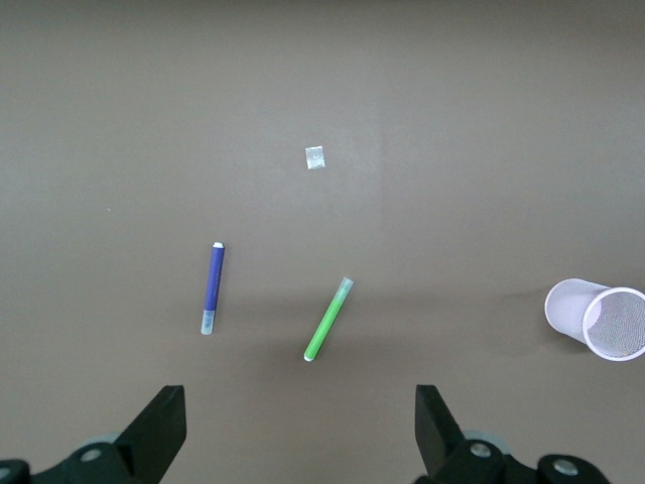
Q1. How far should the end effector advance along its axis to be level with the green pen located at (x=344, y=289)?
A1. 387mm.

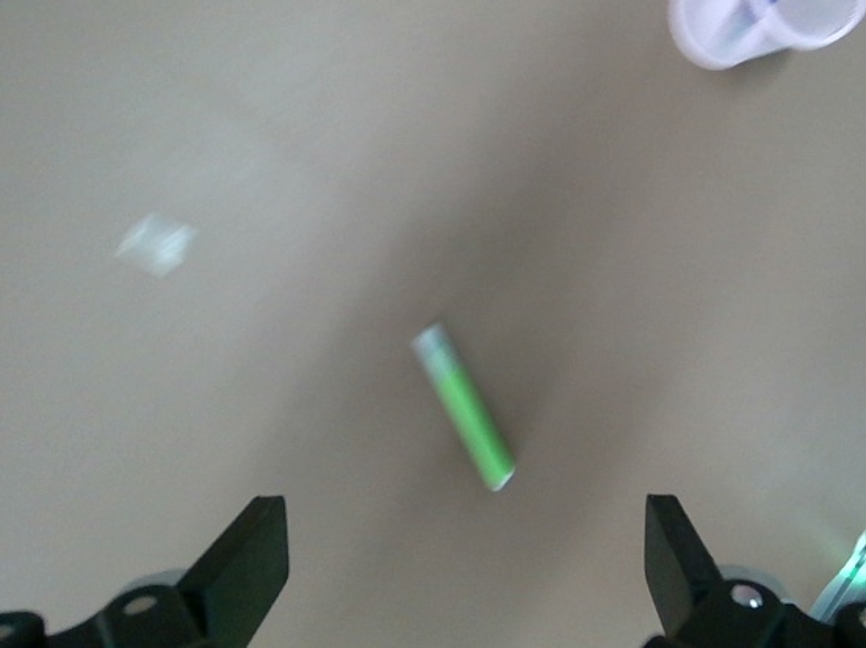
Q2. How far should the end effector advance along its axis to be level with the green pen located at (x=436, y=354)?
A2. 264mm.

